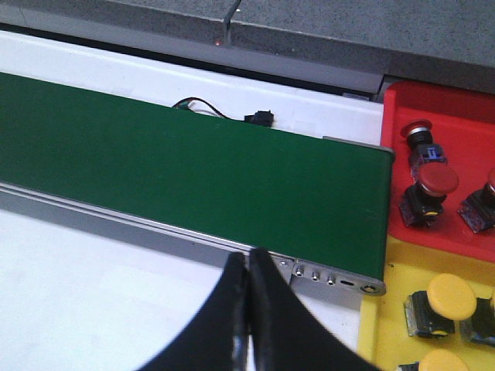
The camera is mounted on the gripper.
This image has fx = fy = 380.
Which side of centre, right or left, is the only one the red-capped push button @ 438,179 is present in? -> right
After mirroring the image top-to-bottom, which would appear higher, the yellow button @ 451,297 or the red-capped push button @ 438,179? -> the yellow button
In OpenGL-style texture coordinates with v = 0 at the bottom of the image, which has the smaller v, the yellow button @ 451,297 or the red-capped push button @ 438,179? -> the yellow button
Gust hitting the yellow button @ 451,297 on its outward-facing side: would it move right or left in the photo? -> left
